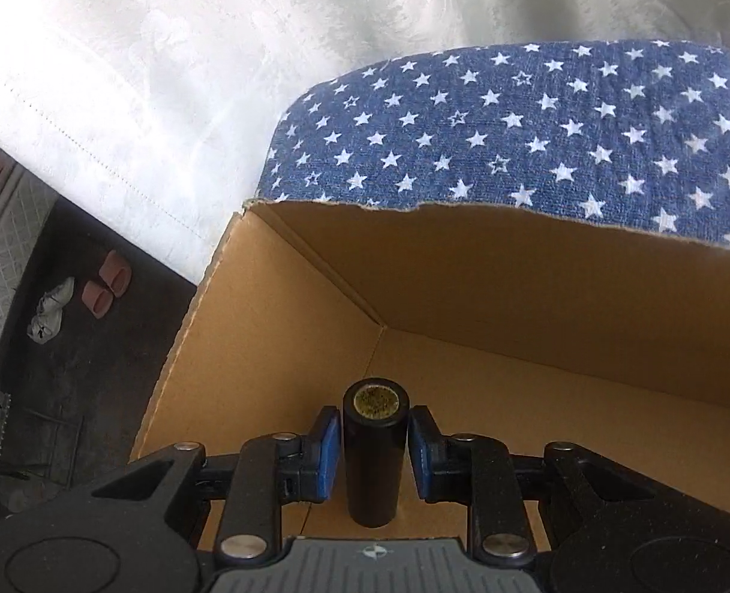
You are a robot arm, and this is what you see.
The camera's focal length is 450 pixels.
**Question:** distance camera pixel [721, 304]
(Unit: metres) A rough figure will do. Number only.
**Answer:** 0.09

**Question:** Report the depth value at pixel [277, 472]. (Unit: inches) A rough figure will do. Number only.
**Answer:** 3

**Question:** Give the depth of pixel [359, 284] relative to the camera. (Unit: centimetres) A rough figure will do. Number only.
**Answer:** 19

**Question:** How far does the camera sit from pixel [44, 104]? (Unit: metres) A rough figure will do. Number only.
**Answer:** 0.18

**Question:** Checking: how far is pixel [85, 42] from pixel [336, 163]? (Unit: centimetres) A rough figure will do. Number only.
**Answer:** 20

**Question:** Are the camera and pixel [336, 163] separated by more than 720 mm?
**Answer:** no

